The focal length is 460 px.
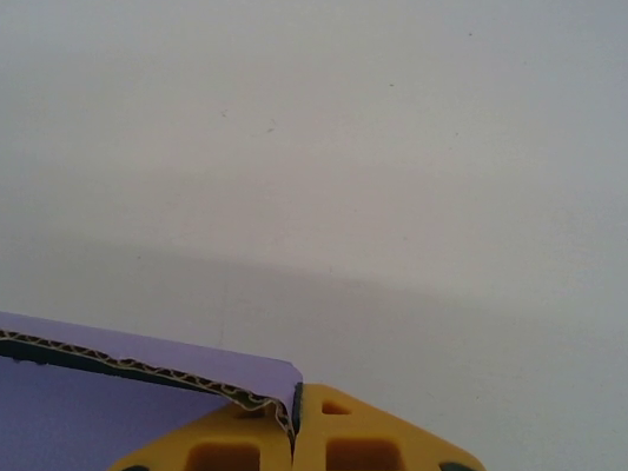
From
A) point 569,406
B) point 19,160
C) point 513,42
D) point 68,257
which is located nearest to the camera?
point 569,406

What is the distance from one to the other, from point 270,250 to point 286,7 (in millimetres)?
248

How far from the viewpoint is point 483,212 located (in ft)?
0.84

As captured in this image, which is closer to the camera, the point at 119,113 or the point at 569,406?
the point at 569,406

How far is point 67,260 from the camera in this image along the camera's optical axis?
0.809 ft

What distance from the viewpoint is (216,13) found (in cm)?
39.1

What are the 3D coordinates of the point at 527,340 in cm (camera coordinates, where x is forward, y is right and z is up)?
(21.2, 9.7, -4.8)

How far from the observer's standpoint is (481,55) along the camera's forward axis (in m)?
0.34

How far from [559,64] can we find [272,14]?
224mm

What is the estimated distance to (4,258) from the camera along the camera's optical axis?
24.9 cm

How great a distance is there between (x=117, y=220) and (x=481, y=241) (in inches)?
7.97

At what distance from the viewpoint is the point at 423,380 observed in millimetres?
203

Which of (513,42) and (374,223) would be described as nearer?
(374,223)

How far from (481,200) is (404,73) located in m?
0.12

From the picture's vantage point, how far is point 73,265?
0.24 metres

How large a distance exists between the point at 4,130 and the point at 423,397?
32.3cm

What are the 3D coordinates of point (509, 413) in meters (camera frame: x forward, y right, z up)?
(0.193, 0.082, -0.075)

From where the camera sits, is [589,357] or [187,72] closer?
[589,357]

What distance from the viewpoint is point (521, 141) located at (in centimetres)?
28.5

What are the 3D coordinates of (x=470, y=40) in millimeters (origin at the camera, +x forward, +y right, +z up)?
(350, 118, 146)

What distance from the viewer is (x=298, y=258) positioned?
24.2 cm

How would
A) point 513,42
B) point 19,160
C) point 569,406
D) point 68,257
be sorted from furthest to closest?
point 513,42 → point 19,160 → point 68,257 → point 569,406

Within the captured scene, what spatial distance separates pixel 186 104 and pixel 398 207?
0.17 meters
